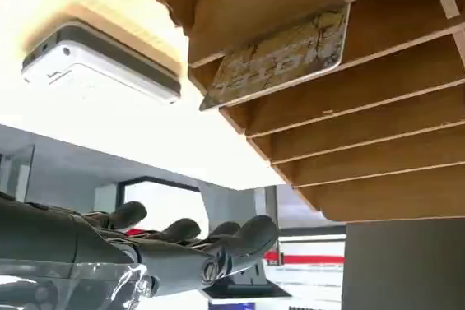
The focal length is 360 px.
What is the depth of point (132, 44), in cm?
28.5
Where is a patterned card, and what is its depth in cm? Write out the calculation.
Pixel: (277, 59)
Opposite edges: (206, 94), (346, 31)
Apparent span = sqrt((346 - 206)^2 + (94 - 31)^2) = 154 px
True span ≈ 5.4 cm
Distance from the camera = focal length * true span / apparent span = 360 * 5.4 / 154 = 12.6 cm
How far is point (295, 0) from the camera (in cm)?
13.2
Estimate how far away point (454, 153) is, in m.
0.157
